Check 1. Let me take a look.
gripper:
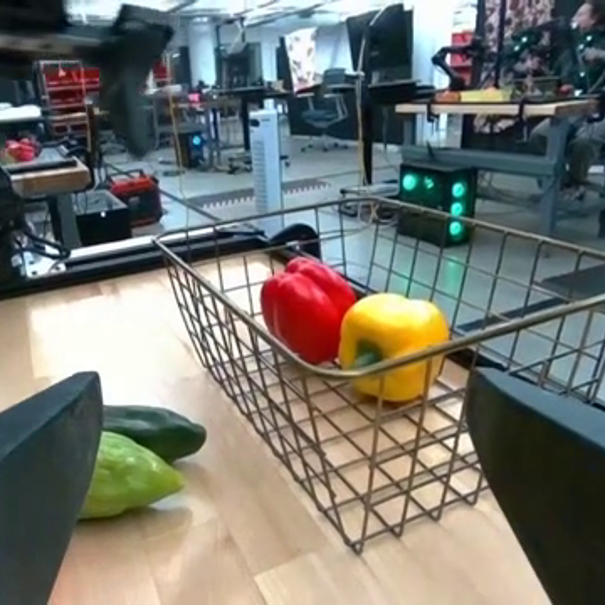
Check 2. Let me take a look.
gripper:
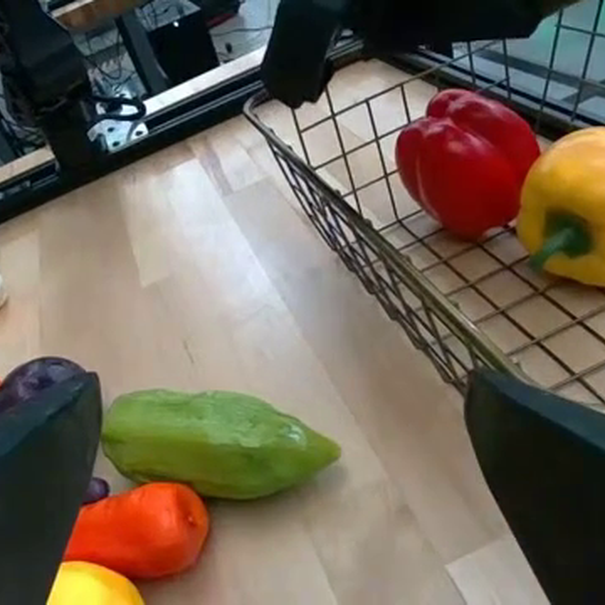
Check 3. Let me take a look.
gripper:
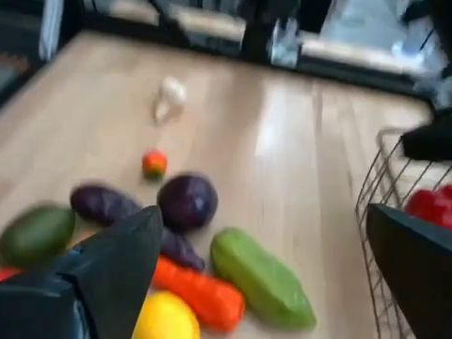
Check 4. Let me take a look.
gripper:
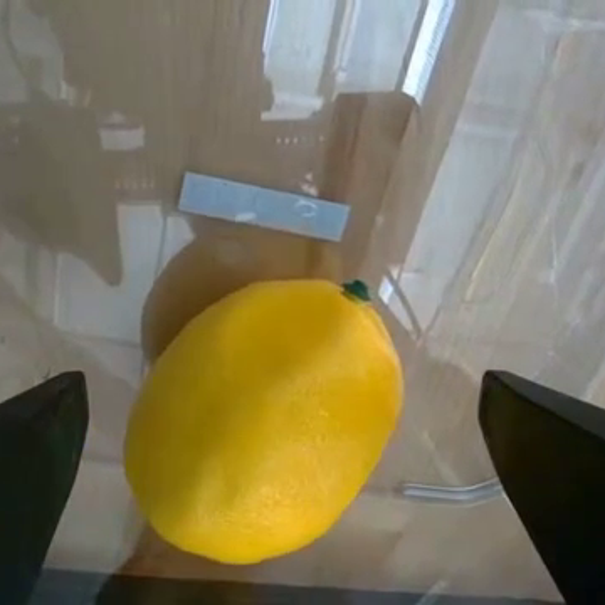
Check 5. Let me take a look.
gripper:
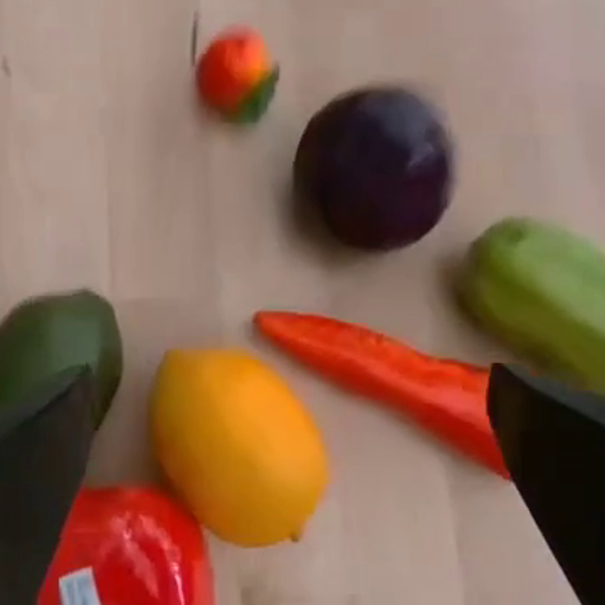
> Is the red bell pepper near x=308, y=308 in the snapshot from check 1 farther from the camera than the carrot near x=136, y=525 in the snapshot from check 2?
Yep
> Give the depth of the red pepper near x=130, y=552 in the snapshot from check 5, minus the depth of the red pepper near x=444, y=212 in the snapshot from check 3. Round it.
-19 centimetres
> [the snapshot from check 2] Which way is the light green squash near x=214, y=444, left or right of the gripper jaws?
Left
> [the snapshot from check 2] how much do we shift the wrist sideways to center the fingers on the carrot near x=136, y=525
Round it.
Left by 5 centimetres
